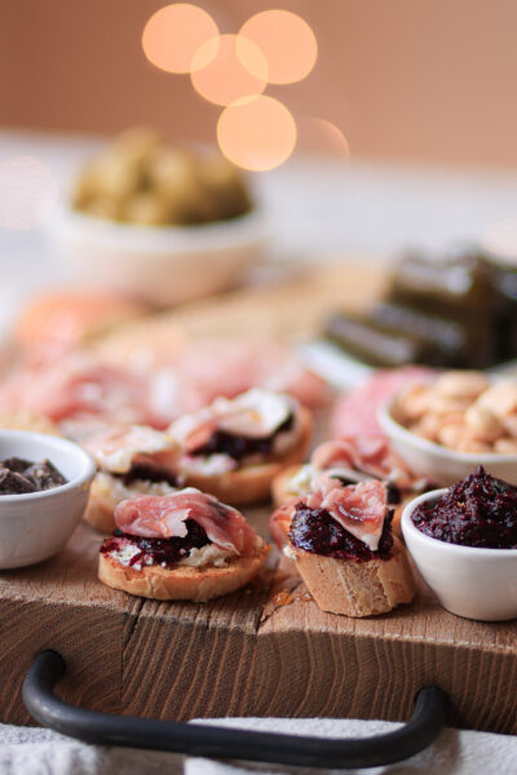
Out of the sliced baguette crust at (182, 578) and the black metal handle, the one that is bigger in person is the black metal handle.
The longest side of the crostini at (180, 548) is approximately 6.0 centimeters.
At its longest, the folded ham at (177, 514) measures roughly 5.1 centimeters.
